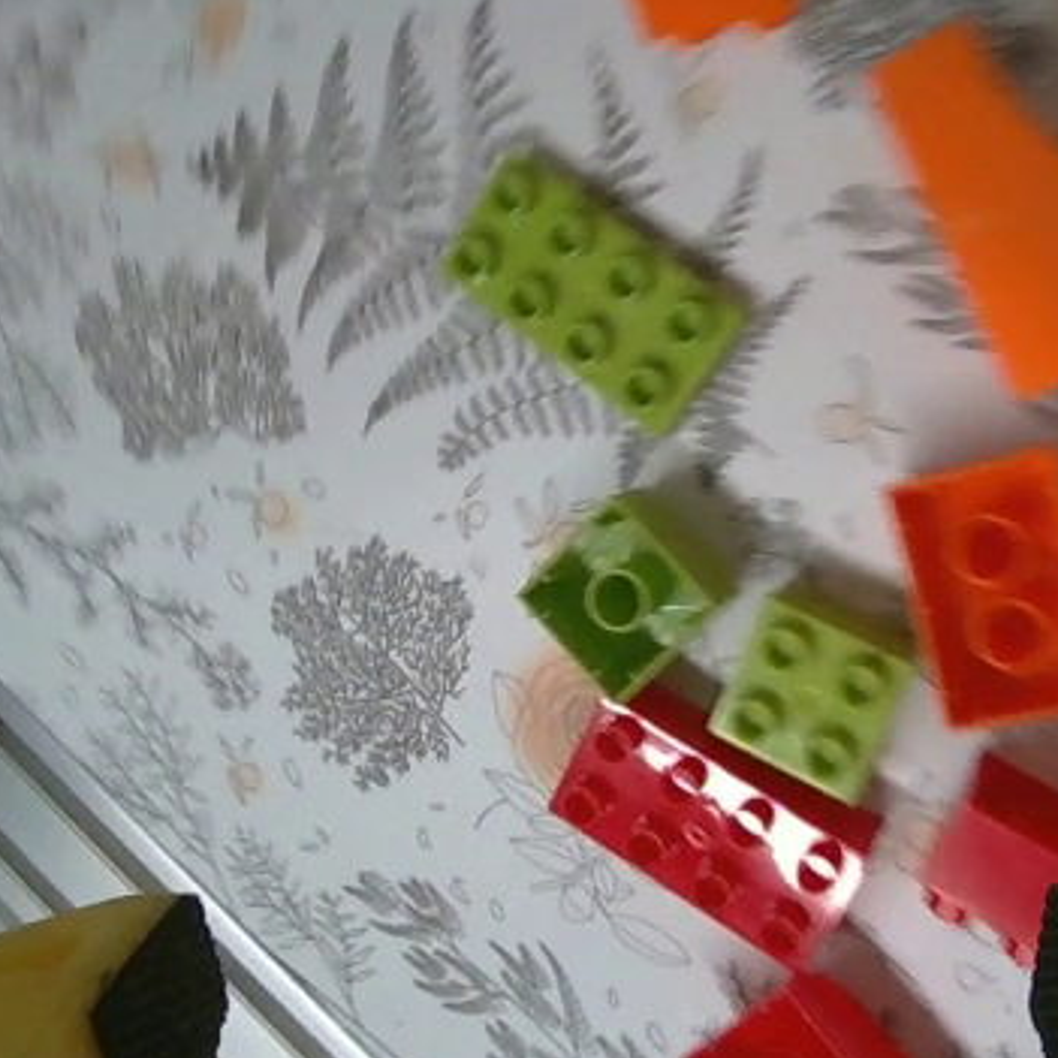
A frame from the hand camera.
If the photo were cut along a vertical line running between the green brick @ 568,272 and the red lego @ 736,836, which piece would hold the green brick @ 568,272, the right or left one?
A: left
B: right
A
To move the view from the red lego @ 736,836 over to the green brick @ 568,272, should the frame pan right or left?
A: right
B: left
B
